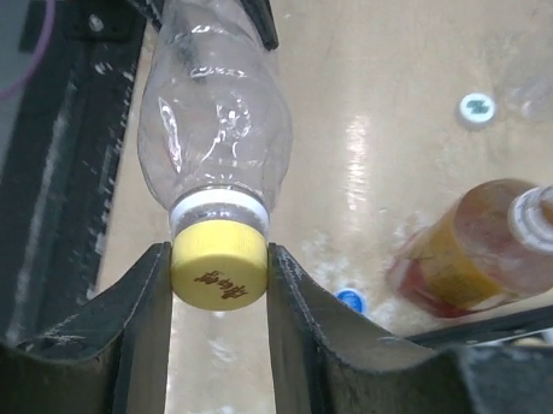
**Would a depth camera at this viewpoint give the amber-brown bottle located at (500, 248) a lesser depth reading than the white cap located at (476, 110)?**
yes

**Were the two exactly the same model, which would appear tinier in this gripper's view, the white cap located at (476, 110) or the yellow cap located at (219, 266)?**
the white cap

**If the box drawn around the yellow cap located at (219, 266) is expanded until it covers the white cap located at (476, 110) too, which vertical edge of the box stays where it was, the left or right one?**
left

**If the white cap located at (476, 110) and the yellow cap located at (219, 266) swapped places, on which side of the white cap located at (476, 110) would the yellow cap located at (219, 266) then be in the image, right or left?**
right

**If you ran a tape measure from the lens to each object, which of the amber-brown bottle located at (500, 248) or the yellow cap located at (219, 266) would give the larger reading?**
the amber-brown bottle

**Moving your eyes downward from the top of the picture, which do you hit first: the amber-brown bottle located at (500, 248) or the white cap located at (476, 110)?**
the white cap

